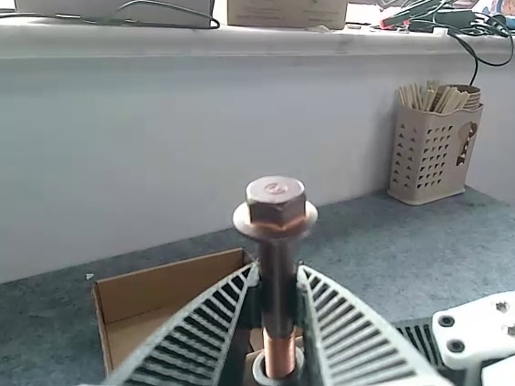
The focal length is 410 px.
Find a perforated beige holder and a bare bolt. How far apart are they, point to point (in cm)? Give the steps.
Perforated beige holder: pixel (433, 141), depth ≈ 66.1 cm
Bare bolt: pixel (275, 198), depth ≈ 9.8 cm
Difference in the image plane ≈ 25.3 cm
Depth difference = 66.1 − 9.8 = 56.3 cm
Distance = √(difference in the image plane² + depth difference²) = √(25.3² + 56.3²) = 61.7 cm
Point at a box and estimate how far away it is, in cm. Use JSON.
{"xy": [250, 8], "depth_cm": 53.4}
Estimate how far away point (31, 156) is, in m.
0.427
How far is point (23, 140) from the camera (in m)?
0.417
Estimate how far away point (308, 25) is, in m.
0.582
